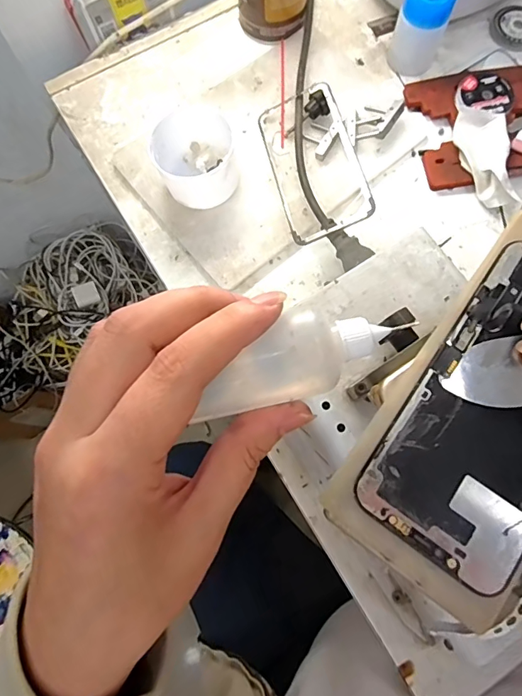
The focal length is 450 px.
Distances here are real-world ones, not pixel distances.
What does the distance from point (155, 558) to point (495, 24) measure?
0.533 metres

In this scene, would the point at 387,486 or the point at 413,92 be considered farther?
the point at 413,92

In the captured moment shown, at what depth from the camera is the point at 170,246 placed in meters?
0.380

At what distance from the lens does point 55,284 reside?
85.5 cm

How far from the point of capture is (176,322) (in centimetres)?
16.2

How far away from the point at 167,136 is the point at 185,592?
336 mm

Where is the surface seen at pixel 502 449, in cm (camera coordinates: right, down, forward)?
(10.1, 4.2, 19.1)

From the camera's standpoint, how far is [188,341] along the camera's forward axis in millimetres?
149

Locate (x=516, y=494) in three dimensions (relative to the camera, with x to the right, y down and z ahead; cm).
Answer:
(10.4, 5.9, 18.7)

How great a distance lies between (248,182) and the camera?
0.382 metres

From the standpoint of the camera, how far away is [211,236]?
1.220 feet

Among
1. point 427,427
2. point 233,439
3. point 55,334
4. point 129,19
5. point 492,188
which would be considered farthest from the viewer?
point 55,334

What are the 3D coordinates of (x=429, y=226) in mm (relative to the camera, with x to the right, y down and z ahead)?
(144, -106, 382)

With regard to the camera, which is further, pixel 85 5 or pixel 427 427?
pixel 85 5

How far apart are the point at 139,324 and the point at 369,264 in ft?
0.577

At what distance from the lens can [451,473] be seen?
190mm

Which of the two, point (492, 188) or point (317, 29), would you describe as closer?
point (492, 188)

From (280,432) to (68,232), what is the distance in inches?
33.00

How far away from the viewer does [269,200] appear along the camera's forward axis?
14.78 inches

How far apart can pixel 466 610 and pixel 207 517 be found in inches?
4.30

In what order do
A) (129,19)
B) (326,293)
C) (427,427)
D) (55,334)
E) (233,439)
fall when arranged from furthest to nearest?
(55,334) → (129,19) → (326,293) → (427,427) → (233,439)

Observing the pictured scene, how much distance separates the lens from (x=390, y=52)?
411 mm

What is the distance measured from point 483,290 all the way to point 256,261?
7.82 inches
